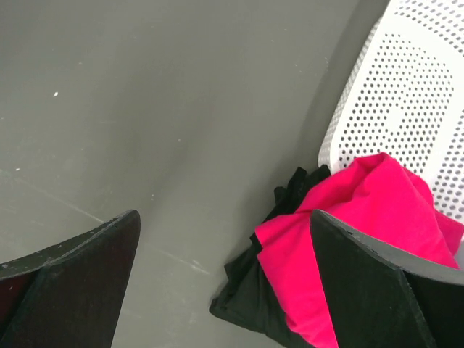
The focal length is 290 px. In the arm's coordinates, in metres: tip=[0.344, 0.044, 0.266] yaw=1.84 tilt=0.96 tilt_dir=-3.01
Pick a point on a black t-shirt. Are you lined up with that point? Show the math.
Black t-shirt: pixel (253, 290)
Spot straight below the gripper: (191, 203)
Offset right in the image ≈ 0.072 m
Offset up in the image ≈ -0.103 m
Image right, in the arm's axes = (cos(yaw), sin(yaw)) = (cos(1.84), sin(1.84)) = (-0.266, 0.964)
Image up, in the arm's axes = (-sin(yaw), cos(yaw)) = (-0.964, -0.266)
Move = offset right × image right + offset up × image up = 0.072 × (-0.266, 0.964) + (-0.103) × (-0.964, -0.266) = (0.080, 0.097) m
Target = tip + move = (0.344, 0.044) + (0.080, 0.097) = (0.424, 0.141) m
Length of the move = √(0.080² + 0.097²) = 0.126 m
Lined up (within 0.02 m)? 0.126 ≥ 0.02, so no
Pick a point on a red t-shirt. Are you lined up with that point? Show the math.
Red t-shirt: pixel (386, 201)
Spot straight below the gripper: (191, 203)
Offset right in the image ≈ 0.196 m
Offset up in the image ≈ 0.006 m
Image right, in the arm's axes = (cos(yaw), sin(yaw)) = (cos(1.84), sin(1.84)) = (-0.266, 0.964)
Image up, in the arm's axes = (-sin(yaw), cos(yaw)) = (-0.964, -0.266)
Move = offset right × image right + offset up × image up = 0.196 × (-0.266, 0.964) + 0.006 × (-0.964, -0.266) = (-0.058, 0.187) m
Target = tip + move = (0.344, 0.044) + (-0.058, 0.187) = (0.286, 0.231) m
Length of the move = √((-0.058)² + 0.187²) = 0.196 m
Lined up (within 0.02 m)? 0.196 ≥ 0.02, so no
